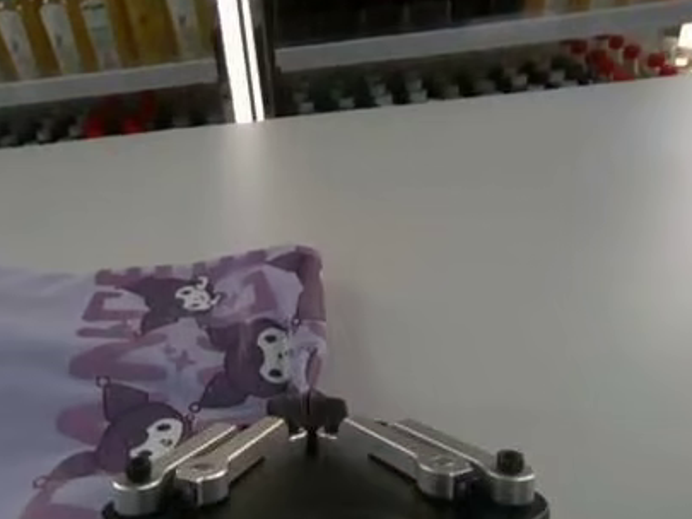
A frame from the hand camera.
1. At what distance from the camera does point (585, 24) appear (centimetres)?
approx. 99.5 cm
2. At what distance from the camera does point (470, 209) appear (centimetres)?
approx. 35.4 cm
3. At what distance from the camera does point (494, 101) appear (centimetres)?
approx. 50.0 cm
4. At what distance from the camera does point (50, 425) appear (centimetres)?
approx. 23.8 cm
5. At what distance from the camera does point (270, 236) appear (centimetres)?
approx. 33.7 cm
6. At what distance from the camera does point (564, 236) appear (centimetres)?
approx. 32.3 cm
